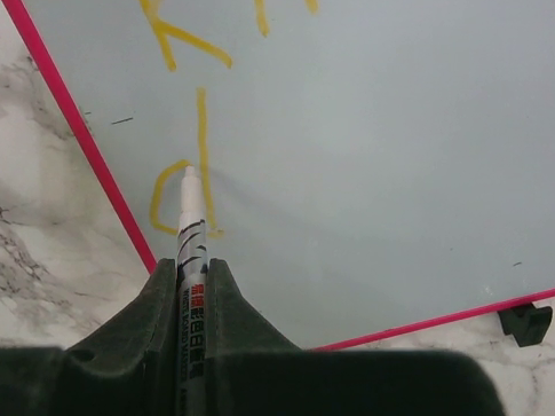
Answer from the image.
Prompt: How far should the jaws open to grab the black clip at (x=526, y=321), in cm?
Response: 3.0 centimetres.

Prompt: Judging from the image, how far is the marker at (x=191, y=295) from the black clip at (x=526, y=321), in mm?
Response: 224 millimetres.

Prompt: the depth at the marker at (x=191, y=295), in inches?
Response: 4.8 inches.

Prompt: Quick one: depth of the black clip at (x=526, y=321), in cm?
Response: 24.9 centimetres.

